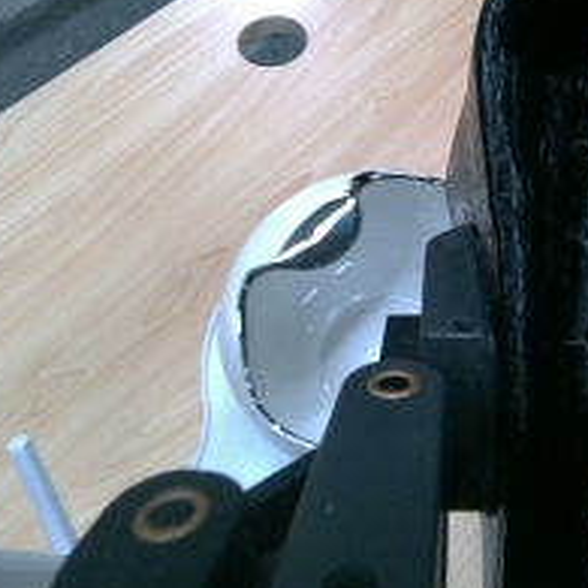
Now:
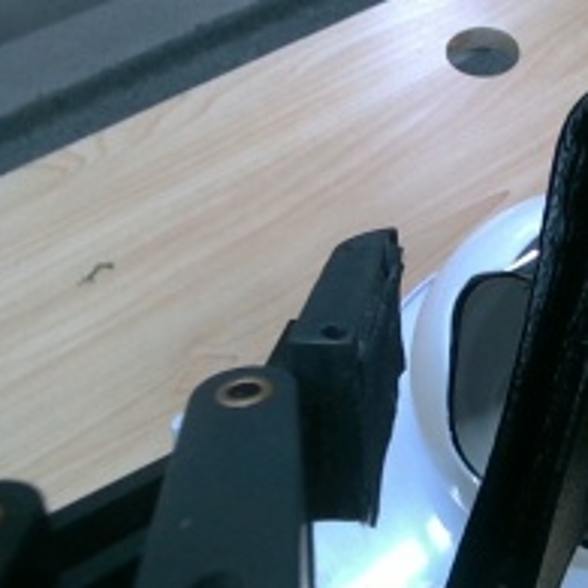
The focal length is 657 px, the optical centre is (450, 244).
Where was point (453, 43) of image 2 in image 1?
[244, 36]
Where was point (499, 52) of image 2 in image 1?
[289, 38]
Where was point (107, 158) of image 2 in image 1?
out of view
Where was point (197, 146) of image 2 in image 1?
[4, 179]
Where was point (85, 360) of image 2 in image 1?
out of view
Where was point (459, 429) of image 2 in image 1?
[262, 397]
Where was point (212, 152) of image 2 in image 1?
[21, 182]
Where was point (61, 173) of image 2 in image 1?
out of view
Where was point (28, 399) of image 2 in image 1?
out of view
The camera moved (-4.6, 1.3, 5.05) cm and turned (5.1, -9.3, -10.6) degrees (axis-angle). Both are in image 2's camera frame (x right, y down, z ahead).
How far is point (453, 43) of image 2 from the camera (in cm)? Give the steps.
Match in image 1: (244, 36)
Lens distortion: small
With the camera's turn undone = (244, 36) rotated by (-5.1, 9.3, 10.6) degrees = (393, 81)
Parallax in x = 393 - 453 = -60 px
Pixels from centre = 393 - 450 = -57 px
Depth = (focal length * move right - pixels from centre * move ahead) / parallax = (657 * (-4.6) - (-57) * 5.05) / (-60) = (-3022.2 - (-287.85)) / (-60) = -2734.35 / (-60) = 45.6 cm
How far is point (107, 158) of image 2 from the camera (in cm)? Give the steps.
Match in image 1: out of view, so can't triangulate
Depth by eye ≈ 39.0 cm
